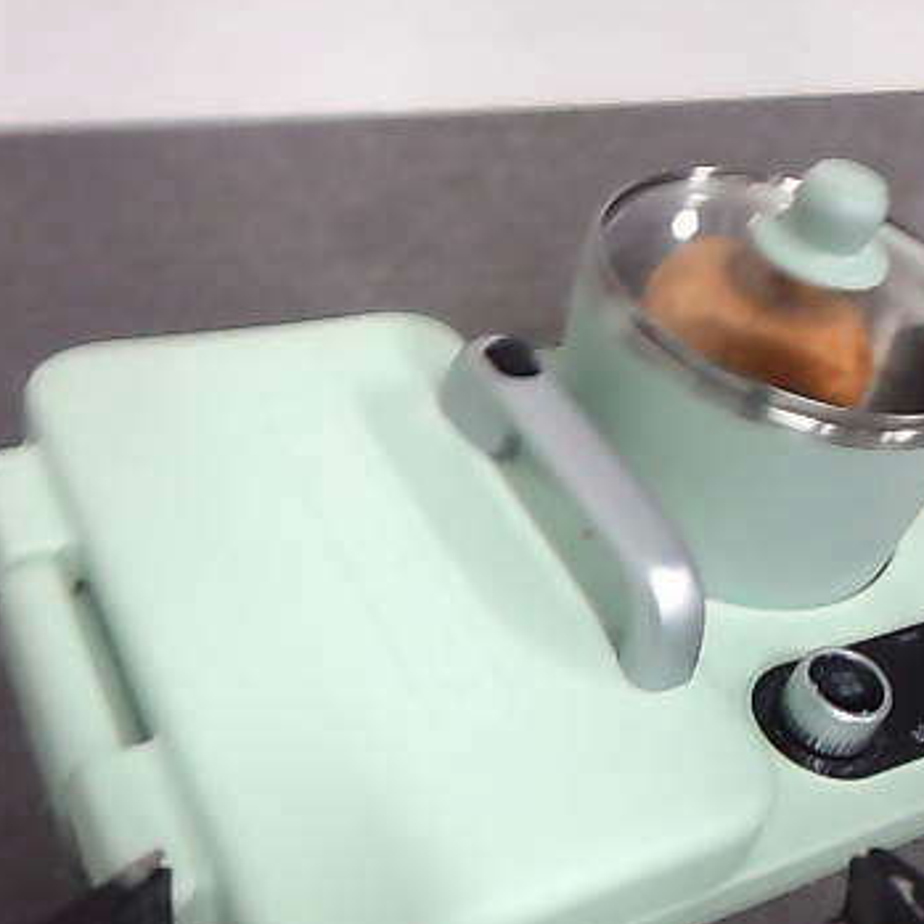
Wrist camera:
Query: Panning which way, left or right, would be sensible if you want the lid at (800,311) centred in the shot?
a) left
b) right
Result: b)
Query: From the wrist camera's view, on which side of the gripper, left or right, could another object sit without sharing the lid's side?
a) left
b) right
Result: a)
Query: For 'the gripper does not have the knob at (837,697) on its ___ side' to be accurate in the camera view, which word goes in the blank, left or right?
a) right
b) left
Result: b)
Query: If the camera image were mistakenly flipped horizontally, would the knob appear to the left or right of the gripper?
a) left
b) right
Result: a)
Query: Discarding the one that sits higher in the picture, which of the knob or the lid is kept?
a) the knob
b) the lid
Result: a)
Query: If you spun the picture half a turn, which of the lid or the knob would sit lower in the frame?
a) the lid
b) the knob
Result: a)
